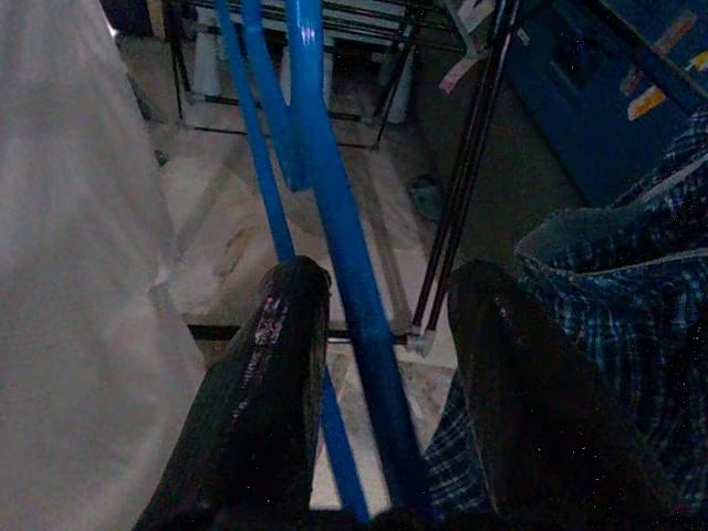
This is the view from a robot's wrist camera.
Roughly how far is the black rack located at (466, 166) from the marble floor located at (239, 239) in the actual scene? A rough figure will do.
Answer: 48 centimeters.
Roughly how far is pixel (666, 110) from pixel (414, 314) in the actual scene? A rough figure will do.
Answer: 55 centimeters.
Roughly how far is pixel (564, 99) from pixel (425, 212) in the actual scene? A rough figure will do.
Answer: 47 centimeters.
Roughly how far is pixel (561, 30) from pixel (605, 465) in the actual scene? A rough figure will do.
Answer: 77 centimeters.
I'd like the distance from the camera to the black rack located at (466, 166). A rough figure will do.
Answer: 75 centimeters.
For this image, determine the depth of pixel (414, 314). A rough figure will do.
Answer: 91 centimeters.
